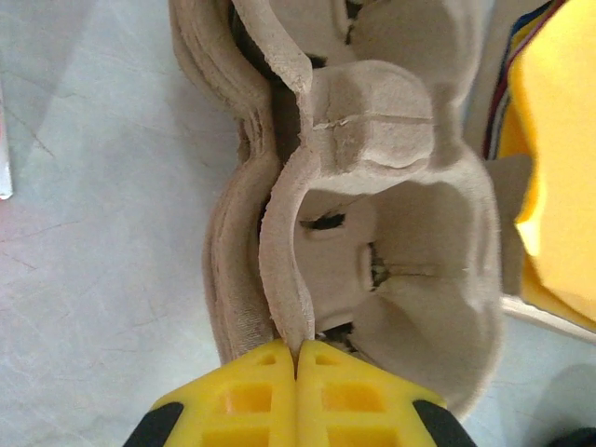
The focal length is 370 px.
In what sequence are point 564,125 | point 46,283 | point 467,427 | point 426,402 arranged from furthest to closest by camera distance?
point 467,427 > point 564,125 > point 46,283 > point 426,402

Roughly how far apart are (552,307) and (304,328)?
12.7 centimetres

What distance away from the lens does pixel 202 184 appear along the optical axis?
166mm

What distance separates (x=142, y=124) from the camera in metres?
0.160

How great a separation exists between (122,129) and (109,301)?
0.074 metres

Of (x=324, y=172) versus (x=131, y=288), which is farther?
(x=131, y=288)

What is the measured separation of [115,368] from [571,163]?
0.746 ft

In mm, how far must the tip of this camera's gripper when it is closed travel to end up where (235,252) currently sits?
34

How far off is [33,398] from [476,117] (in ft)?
0.810

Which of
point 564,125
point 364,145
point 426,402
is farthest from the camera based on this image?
point 564,125

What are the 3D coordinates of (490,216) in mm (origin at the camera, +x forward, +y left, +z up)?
(117, -63, 3)

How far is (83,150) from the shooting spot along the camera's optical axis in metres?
0.153

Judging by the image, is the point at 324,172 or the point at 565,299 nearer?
the point at 324,172

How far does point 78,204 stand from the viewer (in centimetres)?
15.1

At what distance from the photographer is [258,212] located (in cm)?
10.7

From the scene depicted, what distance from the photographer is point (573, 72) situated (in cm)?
17.2

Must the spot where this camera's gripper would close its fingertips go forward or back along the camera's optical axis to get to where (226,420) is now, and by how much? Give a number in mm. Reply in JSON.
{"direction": "back", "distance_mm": 34}

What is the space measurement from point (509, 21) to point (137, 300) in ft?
0.785

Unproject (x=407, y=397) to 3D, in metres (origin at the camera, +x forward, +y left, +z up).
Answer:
(0.064, -0.020, -0.030)

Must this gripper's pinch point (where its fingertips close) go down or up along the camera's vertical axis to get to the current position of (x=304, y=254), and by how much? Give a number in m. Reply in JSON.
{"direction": "up", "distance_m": 0.023}

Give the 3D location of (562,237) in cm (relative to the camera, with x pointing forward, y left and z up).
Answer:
(16.8, -12.5, -0.6)

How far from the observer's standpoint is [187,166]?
6.48 inches

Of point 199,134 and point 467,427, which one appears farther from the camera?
point 467,427

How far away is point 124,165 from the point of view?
15.7cm

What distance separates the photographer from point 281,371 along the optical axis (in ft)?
0.242

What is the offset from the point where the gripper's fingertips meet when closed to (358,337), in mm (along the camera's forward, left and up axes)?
(58, -26, -11)

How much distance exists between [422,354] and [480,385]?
2.0cm
